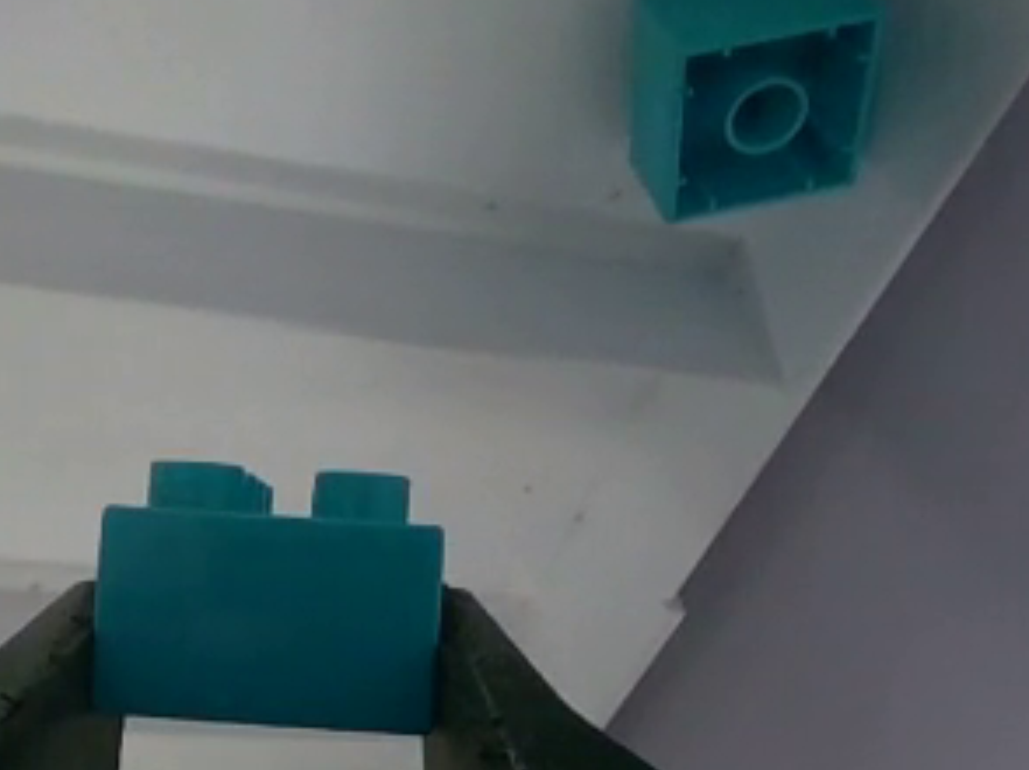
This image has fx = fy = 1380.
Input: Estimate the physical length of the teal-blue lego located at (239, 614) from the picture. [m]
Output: 0.031 meters
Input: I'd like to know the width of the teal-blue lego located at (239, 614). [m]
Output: 0.019 meters
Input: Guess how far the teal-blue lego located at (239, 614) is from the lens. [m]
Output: 0.124 meters
